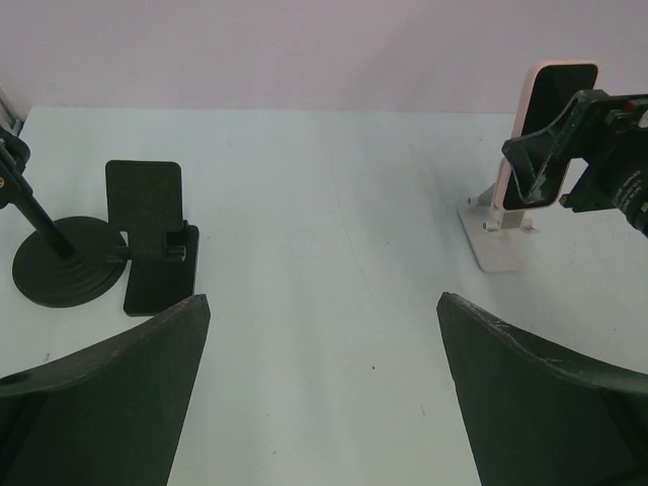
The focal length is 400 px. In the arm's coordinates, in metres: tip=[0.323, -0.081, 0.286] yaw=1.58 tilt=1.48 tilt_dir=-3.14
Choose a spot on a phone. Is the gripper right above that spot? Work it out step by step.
Phone: at (552, 81)
Going straight down, the gripper lands at: (291, 426)
Error right in the image ~ 0.216 m
Error up in the image ~ 0.259 m
Image right, in the arm's axes = (cos(yaw), sin(yaw)) = (cos(1.58), sin(1.58)) = (-0.009, 1.000)
Image up, in the arm's axes = (-sin(yaw), cos(yaw)) = (-1.000, -0.009)
Move = error right * image right + error up * image up = 0.216 * (-0.009, 1.000) + 0.259 * (-1.000, -0.009) = (-0.261, 0.214) m
Goal = tip + move = (0.323, -0.081) + (-0.261, 0.214) = (0.062, 0.133) m
Distance to move = sqrt((-0.261)**2 + 0.214**2) = 0.338 m
Lined up (within 0.02 m)? 0.338 >= 0.02, so no
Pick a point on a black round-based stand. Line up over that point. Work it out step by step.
Black round-based stand: at (68, 277)
Going straight down, the gripper lands at: (291, 426)
Error right in the image ~ -0.245 m
Error up in the image ~ 0.137 m
Image right, in the arm's axes = (cos(yaw), sin(yaw)) = (cos(1.58), sin(1.58)) = (-0.009, 1.000)
Image up, in the arm's axes = (-sin(yaw), cos(yaw)) = (-1.000, -0.009)
Move = error right * image right + error up * image up = -0.245 * (-0.009, 1.000) + 0.137 * (-1.000, -0.009) = (-0.135, -0.246) m
Goal = tip + move = (0.323, -0.081) + (-0.135, -0.246) = (0.188, -0.327) m
Distance to move = sqrt((-0.135)**2 + (-0.246)**2) = 0.281 m
Already lined up (within 0.02 m)? 0.281 >= 0.02, so no
